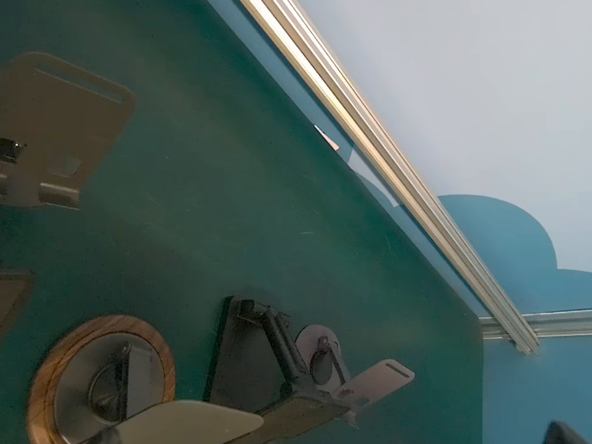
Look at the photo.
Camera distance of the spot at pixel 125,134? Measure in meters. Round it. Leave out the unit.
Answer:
0.33
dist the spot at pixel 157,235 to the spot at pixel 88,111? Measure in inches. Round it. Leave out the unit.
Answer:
5
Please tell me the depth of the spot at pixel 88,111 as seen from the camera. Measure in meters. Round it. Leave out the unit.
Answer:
0.22
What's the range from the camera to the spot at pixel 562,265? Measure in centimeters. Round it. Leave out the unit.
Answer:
63
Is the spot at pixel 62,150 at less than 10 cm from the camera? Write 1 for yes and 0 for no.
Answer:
0
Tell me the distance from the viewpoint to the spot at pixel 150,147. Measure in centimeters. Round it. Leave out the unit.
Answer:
35
